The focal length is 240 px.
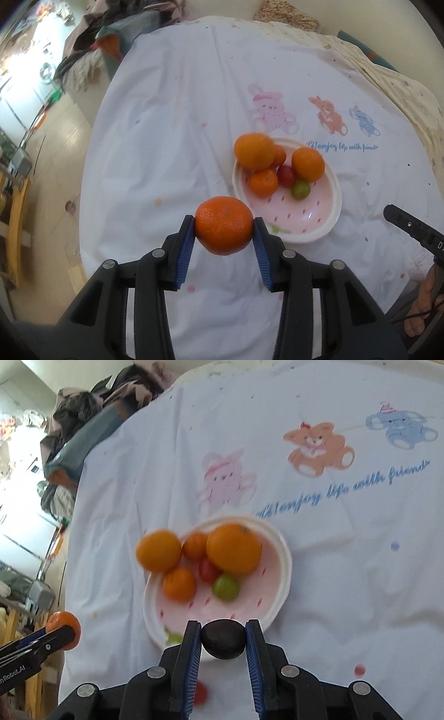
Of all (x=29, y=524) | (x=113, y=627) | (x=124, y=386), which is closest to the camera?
(x=113, y=627)

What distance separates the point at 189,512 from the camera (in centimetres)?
39.3

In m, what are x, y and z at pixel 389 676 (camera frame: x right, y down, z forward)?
(0.145, 0.112, 0.141)

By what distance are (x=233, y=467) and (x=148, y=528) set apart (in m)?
0.186

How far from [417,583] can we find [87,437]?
780 millimetres

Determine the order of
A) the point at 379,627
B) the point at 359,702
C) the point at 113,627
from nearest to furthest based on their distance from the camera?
the point at 359,702
the point at 379,627
the point at 113,627

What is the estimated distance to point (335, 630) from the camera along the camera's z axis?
0.629 ft

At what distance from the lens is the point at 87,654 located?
0.297 meters

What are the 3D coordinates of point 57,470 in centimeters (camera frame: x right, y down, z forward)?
(-40.1, -18.6, 46.4)

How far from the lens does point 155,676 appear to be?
6.9cm

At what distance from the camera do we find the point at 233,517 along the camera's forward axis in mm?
323

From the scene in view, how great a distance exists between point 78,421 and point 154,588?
0.794 metres

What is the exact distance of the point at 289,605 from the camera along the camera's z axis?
230mm

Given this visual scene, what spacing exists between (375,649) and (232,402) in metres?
0.606

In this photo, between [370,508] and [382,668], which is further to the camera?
[370,508]

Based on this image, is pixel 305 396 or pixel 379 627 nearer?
pixel 379 627

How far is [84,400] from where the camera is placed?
67.7cm

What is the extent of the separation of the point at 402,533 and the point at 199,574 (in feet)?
0.819

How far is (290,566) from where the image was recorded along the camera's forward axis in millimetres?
236

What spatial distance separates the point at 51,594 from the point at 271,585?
193.1 cm

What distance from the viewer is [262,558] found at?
0.931ft

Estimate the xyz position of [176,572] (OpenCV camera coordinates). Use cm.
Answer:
(-5.8, 4.0, 29.7)

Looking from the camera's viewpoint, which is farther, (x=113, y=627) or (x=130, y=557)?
(x=130, y=557)
